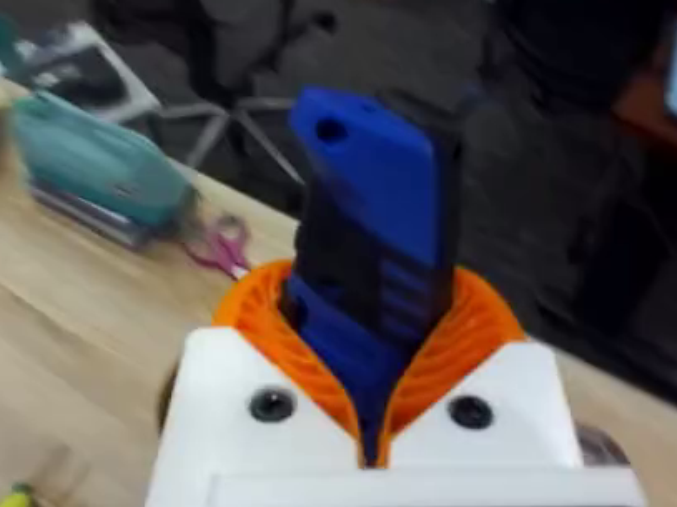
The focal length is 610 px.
- How far away does the spot at pixel (93,263) sit from the point where this was shot?
[A] 0.77m
[B] 1.49m
- [A]
- Estimate how far from the lens the spot at pixel (388,349) is.
[A] 0.28m
[B] 0.17m
- [B]
- I need the actual distance from the spot at pixel (93,263) to the spot at pixel (64,78), not the on-screen one.
[A] 1.34m
[B] 0.93m
- [B]
- how far away is the spot at pixel (631,311) from the camera in this shot
[A] 1.57m
[B] 0.57m
[C] 0.95m
- [A]
- how far is the spot at pixel (97,386) from the spot at pixel (198,118) in real life
[A] 2.44m
[B] 1.51m
- [B]
- How much farther than the spot at pixel (64,78) is the spot at pixel (198,118) from the camera?
[A] 1.06m
[B] 0.53m
- [B]
- distance camera the spot at pixel (122,343)
[A] 0.15m
[B] 0.69m
[C] 0.07m
[D] 0.32m
- [B]
- Depth estimate for the spot at pixel (97,386), please.
[A] 1.10m
[B] 0.66m
- [B]
